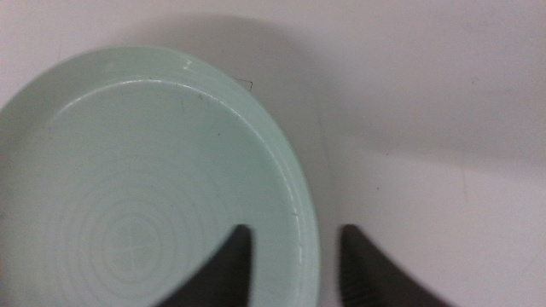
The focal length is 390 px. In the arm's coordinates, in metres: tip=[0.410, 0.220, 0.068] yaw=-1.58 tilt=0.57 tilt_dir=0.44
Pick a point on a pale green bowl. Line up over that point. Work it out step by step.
Pale green bowl: at (148, 161)
Where the gripper would land: (320, 243)
Offset right in the picture ≈ -0.080 m
Offset up in the picture ≈ 0.037 m
Picture right, in the arm's axes = (cos(yaw), sin(yaw)) = (cos(-1.58), sin(-1.58)) = (-0.009, -1.000)
Picture up, in the arm's axes = (-sin(yaw), cos(yaw)) = (1.000, -0.009)
Move = offset right × picture right + offset up × picture up = -0.080 × (-0.009, -1.000) + 0.037 × (1.000, -0.009) = (0.038, 0.080) m
Target = tip + move = (0.410, 0.220) + (0.038, 0.080) = (0.448, 0.300) m
Length of the move = √(0.038² + 0.080²) = 0.089 m
Lined up already (within 0.02 m)? 0.089 ≥ 0.02, so no
